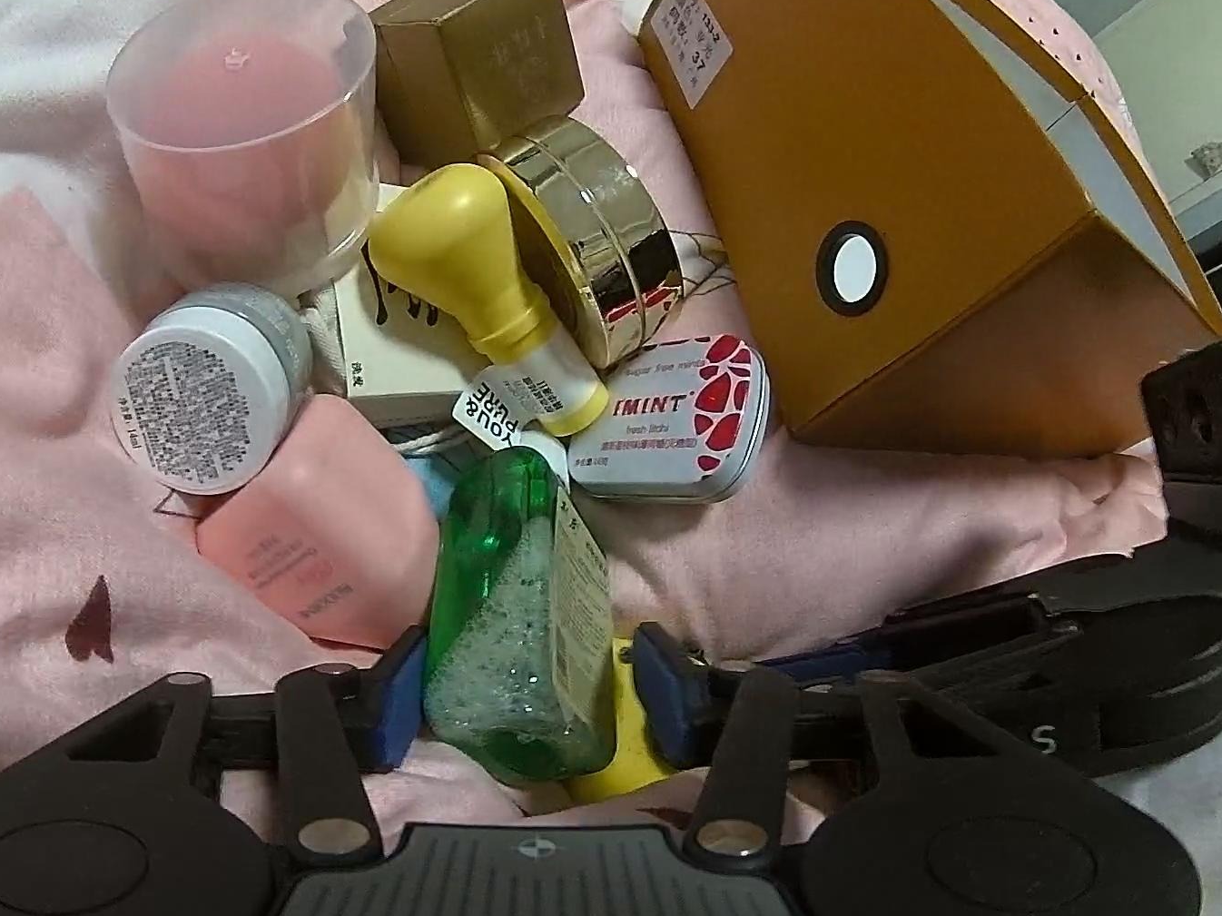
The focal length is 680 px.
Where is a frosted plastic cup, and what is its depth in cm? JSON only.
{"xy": [247, 127], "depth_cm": 11.2}
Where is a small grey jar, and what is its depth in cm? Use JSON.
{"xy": [211, 390], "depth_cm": 12.2}
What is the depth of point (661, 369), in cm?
18.9
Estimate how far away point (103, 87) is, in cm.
11.7
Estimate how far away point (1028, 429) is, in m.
0.201
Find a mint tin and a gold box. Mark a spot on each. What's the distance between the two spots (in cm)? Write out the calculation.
Mint tin: at (678, 422), depth ≈ 17.3 cm
Gold box: at (483, 64), depth ≈ 17.2 cm
Offset in the image plane ≈ 11.9 cm
Depth offset = 17.3 - 17.2 = 0.1 cm
Distance = √(offset in the image plane² + depth offset²) = √(11.9² + 0.1²) = 11.9 cm
